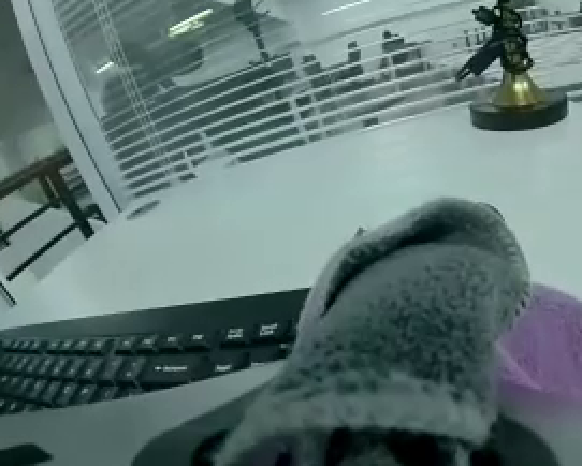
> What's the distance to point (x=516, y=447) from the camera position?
0.051 m.
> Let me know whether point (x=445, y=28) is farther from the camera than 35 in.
No.
